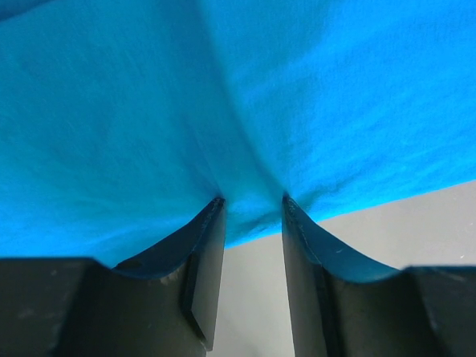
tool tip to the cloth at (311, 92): 6cm.
